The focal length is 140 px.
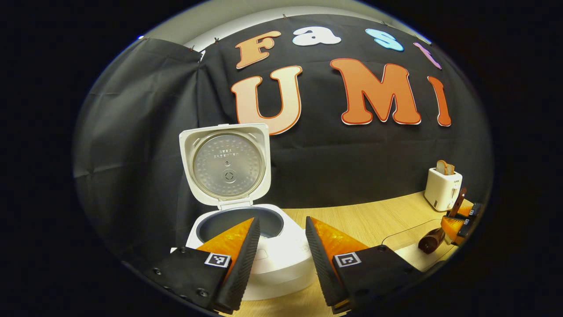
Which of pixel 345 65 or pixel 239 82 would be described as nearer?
pixel 345 65

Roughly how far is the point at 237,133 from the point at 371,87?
486 millimetres

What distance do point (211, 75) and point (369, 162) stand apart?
100.1cm

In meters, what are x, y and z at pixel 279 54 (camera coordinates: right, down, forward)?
(-0.007, -0.540, 0.461)

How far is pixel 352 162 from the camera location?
473 mm

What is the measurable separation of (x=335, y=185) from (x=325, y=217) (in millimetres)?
153

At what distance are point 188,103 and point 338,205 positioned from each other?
3.272 ft

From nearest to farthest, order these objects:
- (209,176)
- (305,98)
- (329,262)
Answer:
1. (329,262)
2. (209,176)
3. (305,98)

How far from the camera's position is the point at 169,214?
0.443m

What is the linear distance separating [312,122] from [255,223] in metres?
0.429

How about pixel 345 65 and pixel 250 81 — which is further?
pixel 250 81

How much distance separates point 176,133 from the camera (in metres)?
0.551

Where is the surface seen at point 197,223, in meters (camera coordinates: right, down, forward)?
(-0.203, 0.172, 0.266)

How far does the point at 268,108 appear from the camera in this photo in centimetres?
52.0

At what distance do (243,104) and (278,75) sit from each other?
0.208m

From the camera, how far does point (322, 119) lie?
0.459 meters

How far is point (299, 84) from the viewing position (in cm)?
44.9

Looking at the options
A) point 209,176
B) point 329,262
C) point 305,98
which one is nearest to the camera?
point 329,262

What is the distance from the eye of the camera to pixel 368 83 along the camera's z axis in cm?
36.3

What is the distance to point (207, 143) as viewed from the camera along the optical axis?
0.322m

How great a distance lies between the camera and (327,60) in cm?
39.7

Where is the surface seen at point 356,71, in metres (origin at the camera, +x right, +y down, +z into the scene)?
(0.278, -0.373, 0.366)

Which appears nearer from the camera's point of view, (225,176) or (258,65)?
(225,176)
